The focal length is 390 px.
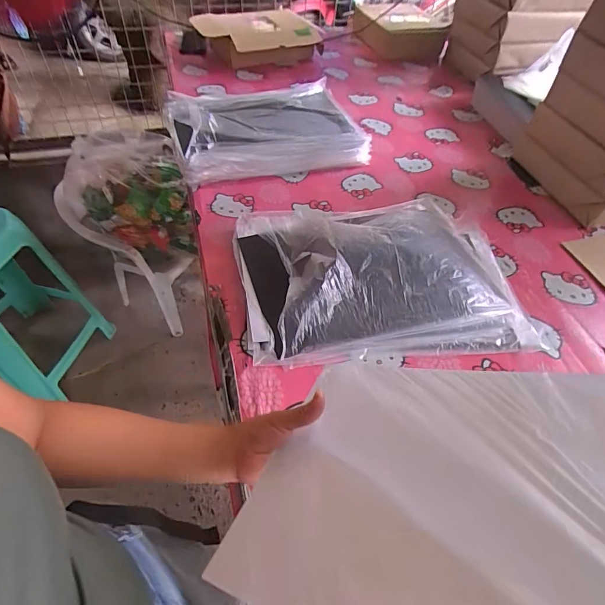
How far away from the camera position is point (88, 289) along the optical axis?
1.713 metres

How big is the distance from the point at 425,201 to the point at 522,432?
557 mm

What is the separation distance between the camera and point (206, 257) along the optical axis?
0.679 m

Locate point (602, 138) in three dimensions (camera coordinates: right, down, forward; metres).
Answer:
(0.530, -0.288, 0.727)

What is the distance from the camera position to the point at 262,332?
1.817 ft

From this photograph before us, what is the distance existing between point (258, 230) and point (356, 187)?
0.900ft

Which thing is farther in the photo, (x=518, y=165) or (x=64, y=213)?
(x=64, y=213)

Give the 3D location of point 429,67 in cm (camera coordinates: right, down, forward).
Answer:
(39.5, -73.3, 128.1)

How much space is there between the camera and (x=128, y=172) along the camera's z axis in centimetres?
120.2

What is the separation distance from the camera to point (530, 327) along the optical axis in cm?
57.8

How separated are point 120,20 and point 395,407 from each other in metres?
1.596

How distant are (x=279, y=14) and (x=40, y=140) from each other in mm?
982

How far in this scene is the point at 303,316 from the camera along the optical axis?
522 millimetres

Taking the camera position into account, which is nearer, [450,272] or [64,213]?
[450,272]

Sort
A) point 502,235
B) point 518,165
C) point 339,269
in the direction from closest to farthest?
1. point 339,269
2. point 502,235
3. point 518,165

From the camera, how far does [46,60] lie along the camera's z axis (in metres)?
1.346

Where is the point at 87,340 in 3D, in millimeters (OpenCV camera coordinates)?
(-812, 146, 1455)

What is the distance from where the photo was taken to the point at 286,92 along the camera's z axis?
958 mm

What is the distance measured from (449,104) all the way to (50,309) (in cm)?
162.9

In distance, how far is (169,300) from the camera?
1440 mm

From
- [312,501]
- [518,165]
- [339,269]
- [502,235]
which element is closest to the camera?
[312,501]

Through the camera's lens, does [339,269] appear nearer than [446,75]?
Yes

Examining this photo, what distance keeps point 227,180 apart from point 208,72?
0.541 metres
